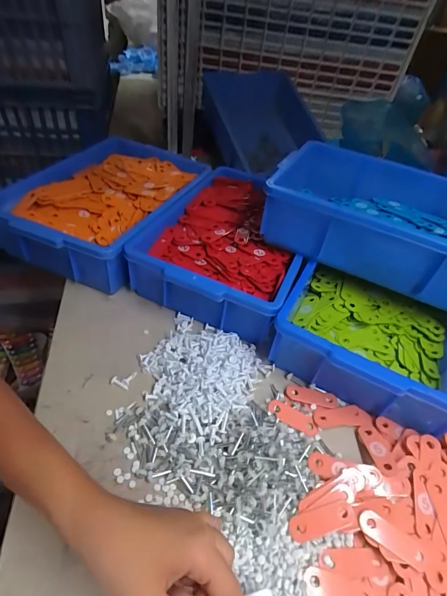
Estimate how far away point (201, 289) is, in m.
0.557
